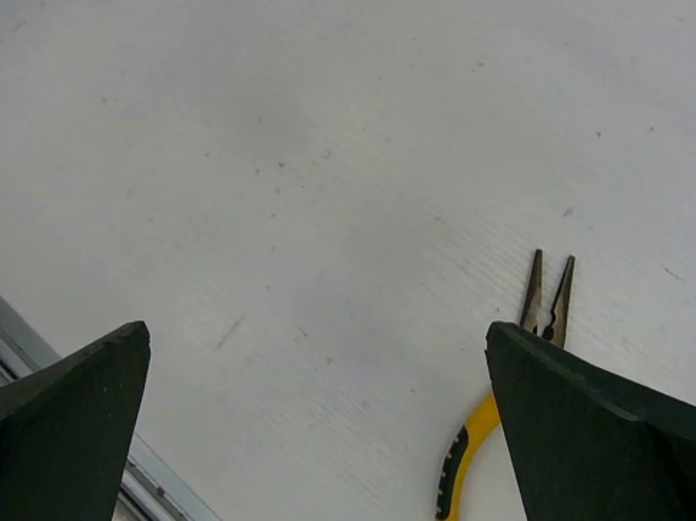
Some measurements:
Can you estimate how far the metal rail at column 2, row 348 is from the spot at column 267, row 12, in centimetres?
28.3 centimetres
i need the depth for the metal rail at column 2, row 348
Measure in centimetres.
36.2 centimetres
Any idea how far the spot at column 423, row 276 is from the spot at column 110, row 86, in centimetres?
24.4 centimetres
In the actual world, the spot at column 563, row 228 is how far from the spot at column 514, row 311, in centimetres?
5.4 centimetres
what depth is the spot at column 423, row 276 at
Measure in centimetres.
32.8 centimetres
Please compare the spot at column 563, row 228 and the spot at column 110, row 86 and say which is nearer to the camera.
the spot at column 563, row 228
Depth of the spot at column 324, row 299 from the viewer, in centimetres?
33.4 centimetres
